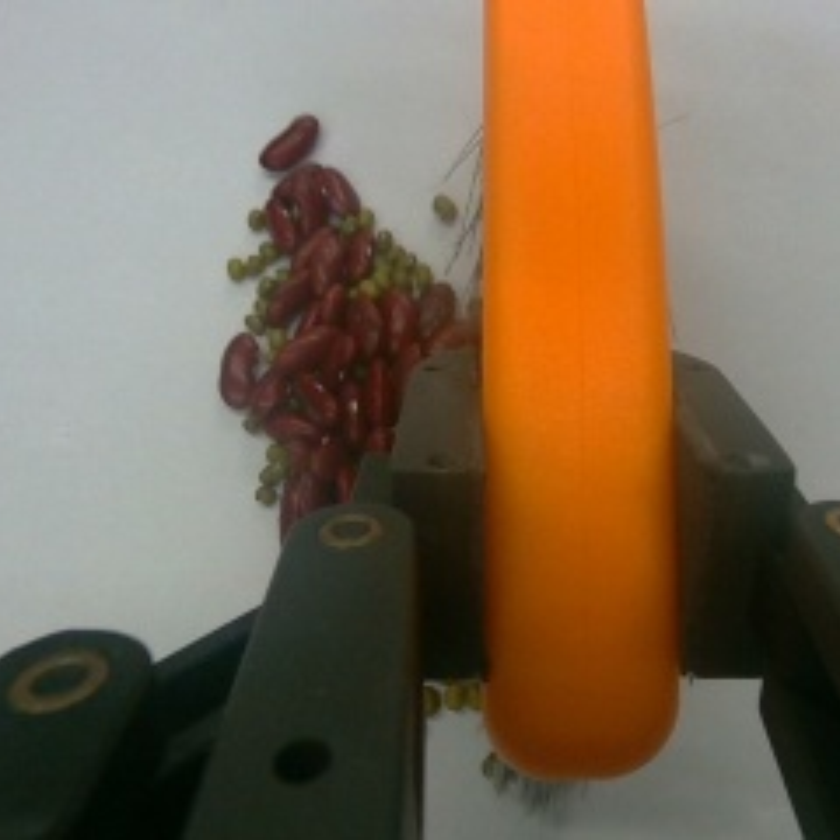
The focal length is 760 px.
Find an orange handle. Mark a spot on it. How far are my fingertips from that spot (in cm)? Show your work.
Where the fingertips would meet: pixel (562, 478), depth ~ 11.2 cm
Orange handle: pixel (579, 400), depth ~ 8.9 cm
Forward = object depth - fingertip depth = 8.9 - 11.2 = -2.3 cm
Right of the fingertips ~ 0.0 cm
Down from the fingertips ~ -1.1 cm
Total distance = sqrt(forward**2 + right**2 + down**2) = sqrt((-2.3)**2 + 0.0**2 + (-1.1)**2) = 2.5 cm
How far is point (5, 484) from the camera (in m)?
0.170
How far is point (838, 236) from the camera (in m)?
0.165
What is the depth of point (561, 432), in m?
0.089
